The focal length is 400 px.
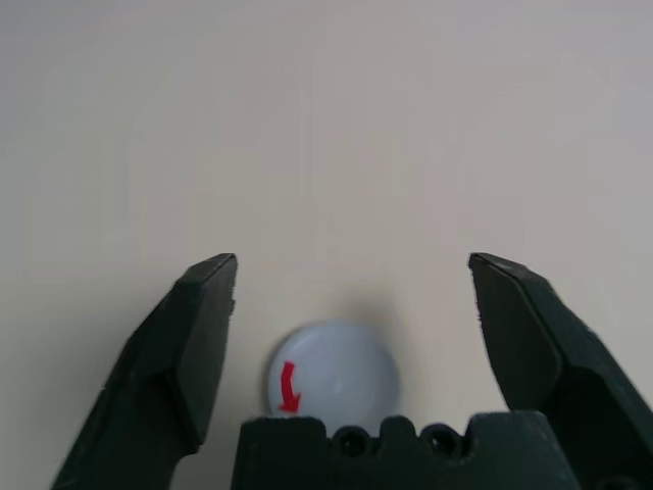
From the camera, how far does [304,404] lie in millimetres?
155

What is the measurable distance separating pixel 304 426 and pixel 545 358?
51mm

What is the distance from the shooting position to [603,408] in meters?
0.070

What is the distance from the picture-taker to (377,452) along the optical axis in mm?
61

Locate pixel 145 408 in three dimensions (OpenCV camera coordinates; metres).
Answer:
(-0.031, 0.029, 0.072)

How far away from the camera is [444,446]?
0.203 ft

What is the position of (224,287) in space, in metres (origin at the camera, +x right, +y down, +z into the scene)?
(-0.025, 0.011, 0.109)

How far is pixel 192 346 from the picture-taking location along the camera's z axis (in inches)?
3.28

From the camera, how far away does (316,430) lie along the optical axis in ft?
0.205

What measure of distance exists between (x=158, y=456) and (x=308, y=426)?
33mm

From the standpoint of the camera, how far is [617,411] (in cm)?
6.7

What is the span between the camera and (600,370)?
73 mm

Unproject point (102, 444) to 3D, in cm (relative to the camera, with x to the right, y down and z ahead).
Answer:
(-3.4, 3.1, 6.2)

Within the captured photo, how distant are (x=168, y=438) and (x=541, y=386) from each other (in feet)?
0.250

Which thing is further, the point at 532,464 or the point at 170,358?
the point at 170,358

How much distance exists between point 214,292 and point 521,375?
0.245ft

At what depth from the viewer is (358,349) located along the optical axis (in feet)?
0.531

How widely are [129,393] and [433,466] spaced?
51 mm
